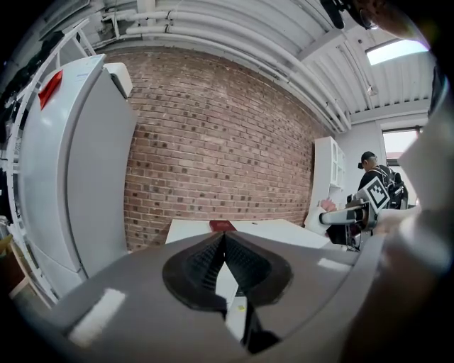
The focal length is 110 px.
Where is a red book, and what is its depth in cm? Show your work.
Pixel: (218, 226)
Endpoints: (210, 226), (233, 226)
Apparent size = 233 - 210 = 23 px
Physical size ~ 16.7 cm
Depth = focal length * physical size / apparent size = 110 * 16.7 / 23 = 79.9 cm
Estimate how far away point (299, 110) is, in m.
1.31
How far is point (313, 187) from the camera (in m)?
1.33
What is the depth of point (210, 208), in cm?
89.9
